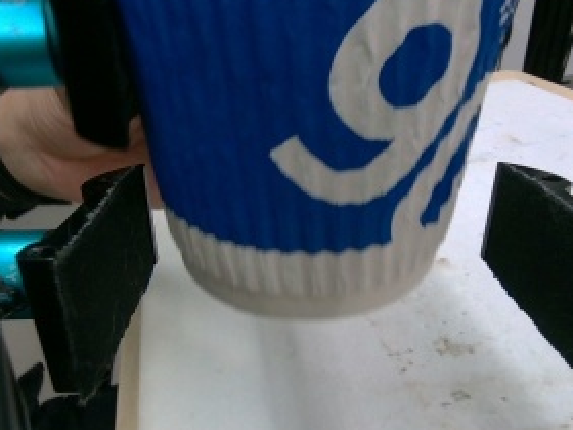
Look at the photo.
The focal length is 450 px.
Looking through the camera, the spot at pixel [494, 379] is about twenty-three centimetres away.
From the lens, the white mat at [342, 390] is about twenty-four centimetres away.
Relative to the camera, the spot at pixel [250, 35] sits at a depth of seven centimetres.
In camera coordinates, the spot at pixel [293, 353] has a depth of twenty-six centimetres.
